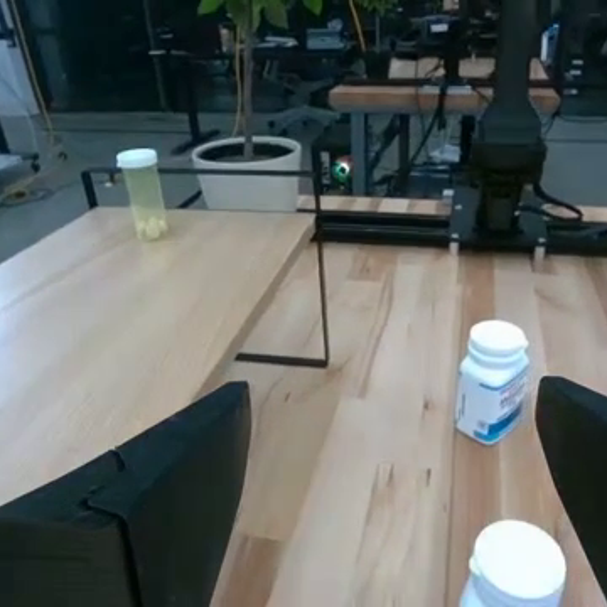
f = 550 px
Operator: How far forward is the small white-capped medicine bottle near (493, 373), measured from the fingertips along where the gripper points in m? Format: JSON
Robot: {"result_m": 0.251}
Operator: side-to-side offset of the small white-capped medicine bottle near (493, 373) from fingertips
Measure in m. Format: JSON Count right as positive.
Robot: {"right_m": 0.095}
